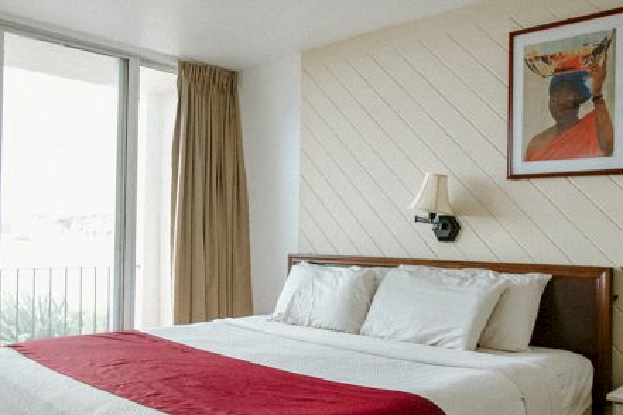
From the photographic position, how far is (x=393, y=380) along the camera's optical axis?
7.12 feet

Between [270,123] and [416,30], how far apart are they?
140 centimetres

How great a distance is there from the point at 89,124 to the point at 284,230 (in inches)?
60.7

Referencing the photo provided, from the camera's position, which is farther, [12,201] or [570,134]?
[12,201]

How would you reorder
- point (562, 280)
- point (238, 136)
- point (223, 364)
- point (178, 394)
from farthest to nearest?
point (238, 136), point (562, 280), point (223, 364), point (178, 394)

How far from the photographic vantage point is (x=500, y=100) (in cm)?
326

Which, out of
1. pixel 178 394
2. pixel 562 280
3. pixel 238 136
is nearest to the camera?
pixel 178 394

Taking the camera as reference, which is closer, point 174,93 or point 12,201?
point 12,201

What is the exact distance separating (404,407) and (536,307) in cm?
127

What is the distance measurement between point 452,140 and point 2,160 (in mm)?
2669

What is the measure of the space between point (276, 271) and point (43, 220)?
1.64 meters

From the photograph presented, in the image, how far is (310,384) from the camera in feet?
6.88

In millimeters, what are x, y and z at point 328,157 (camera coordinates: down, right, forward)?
(-340, 115, 4124)

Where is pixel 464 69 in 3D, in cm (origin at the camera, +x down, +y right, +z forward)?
(-77, 86, 341)

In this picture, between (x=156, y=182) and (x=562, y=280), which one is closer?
(x=562, y=280)

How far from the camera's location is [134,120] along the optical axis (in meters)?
4.25

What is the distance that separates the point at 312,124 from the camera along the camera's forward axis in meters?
4.24

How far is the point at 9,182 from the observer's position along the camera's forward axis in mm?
3707

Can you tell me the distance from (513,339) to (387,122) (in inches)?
62.1

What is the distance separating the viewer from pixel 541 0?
10.2 feet

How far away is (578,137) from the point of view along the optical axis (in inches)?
116

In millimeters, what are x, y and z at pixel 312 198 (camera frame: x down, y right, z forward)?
(-64, 10, 4223)

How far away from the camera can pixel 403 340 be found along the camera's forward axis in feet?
9.57
